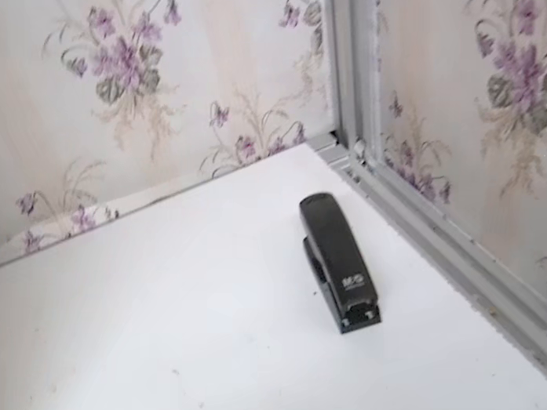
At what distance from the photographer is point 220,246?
46.8 centimetres

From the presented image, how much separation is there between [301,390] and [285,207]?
0.648 ft

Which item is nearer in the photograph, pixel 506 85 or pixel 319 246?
pixel 319 246

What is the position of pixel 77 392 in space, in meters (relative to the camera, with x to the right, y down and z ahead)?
(-0.142, 0.126, 0.357)

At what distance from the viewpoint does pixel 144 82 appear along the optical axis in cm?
52.9

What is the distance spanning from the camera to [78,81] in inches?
19.89

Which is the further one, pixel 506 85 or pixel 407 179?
pixel 407 179

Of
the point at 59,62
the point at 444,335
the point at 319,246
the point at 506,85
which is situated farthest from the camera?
the point at 59,62

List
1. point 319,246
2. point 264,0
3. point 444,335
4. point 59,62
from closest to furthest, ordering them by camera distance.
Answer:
point 444,335 → point 319,246 → point 59,62 → point 264,0

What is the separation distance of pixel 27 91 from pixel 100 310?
206mm

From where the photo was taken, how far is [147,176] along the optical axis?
569 millimetres

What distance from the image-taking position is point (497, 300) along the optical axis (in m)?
0.407

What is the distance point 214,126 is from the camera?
0.579 metres

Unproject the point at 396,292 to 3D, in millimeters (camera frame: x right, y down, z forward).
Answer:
(88, 61, 387)

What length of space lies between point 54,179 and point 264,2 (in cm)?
26.2

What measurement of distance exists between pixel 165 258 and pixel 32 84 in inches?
7.57

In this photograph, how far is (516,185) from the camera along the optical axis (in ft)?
1.455

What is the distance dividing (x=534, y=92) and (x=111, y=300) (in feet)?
1.156

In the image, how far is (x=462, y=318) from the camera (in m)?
0.362

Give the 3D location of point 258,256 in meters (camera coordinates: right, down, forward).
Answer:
(-0.014, 0.043, 0.446)

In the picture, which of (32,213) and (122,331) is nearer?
(122,331)

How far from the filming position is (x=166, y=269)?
453 millimetres

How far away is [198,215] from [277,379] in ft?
0.682
